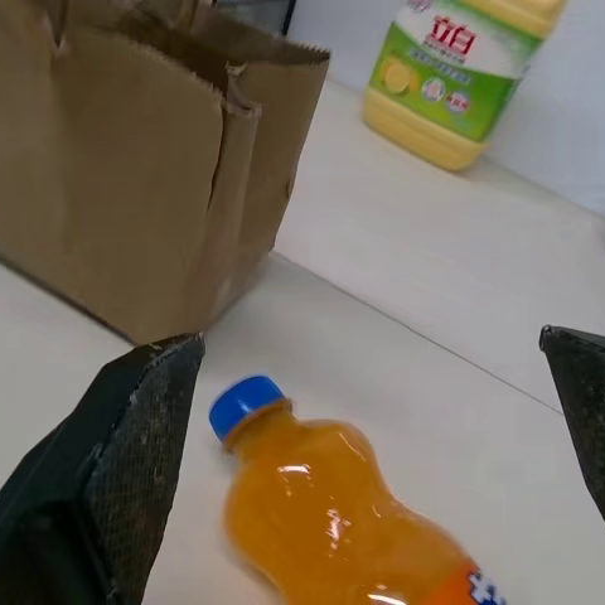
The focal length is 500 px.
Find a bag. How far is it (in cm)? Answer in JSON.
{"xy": [115, 163], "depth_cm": 17.1}
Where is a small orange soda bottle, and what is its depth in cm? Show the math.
Position in the image: (329, 516)
Edge pixels: (269, 581), (383, 481)
Size in pixels = √((383 − 269)² + (581 − 481)²) = 152 px
Physical size ≈ 4.8 cm
Distance from the camera = focal length × physical size / size in pixels = 500 × 4.8 / 152 = 15.8 cm
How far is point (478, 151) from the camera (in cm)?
51.1
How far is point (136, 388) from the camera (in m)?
0.071
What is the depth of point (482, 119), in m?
0.487
